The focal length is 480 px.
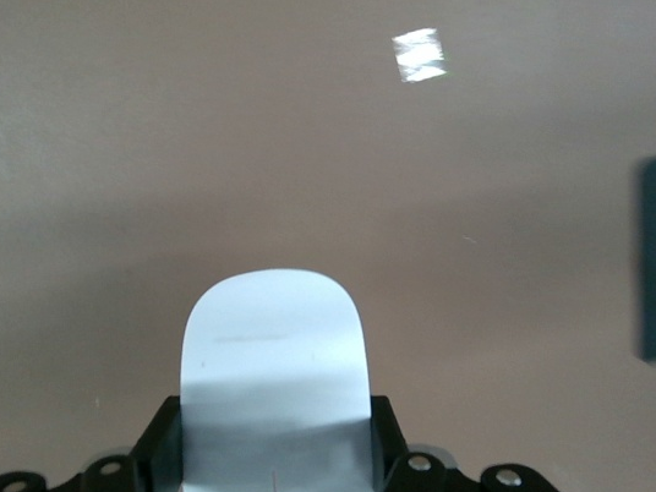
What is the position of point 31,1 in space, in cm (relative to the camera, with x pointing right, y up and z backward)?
(-18.3, 15.1, -28.0)

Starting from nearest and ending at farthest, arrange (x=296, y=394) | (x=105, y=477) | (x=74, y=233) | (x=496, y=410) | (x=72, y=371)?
(x=105, y=477), (x=296, y=394), (x=74, y=233), (x=72, y=371), (x=496, y=410)

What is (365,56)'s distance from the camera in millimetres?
303

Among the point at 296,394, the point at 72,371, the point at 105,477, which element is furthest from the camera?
the point at 72,371

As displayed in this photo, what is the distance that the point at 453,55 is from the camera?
0.306m

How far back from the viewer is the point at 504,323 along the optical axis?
0.359 meters

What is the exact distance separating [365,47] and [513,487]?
0.267 meters

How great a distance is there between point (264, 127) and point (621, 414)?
1.165 ft

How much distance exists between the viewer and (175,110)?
0.303m

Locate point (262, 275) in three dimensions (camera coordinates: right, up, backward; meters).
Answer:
(-0.021, -0.010, -0.154)

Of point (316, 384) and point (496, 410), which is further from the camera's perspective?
point (496, 410)

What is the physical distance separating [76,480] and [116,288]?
0.234 metres

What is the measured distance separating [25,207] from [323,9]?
0.780 feet

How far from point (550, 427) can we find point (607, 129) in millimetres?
232

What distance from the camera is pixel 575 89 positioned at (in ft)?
1.042

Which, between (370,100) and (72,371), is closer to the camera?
(370,100)

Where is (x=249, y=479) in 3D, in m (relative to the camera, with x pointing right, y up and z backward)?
(-0.024, -0.070, -0.142)

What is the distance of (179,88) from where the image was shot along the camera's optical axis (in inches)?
11.78

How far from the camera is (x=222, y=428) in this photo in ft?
0.468

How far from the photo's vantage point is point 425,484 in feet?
0.350

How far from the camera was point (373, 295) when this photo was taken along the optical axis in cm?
34.5

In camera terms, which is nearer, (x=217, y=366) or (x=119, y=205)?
(x=217, y=366)

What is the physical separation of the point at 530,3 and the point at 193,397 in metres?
0.306
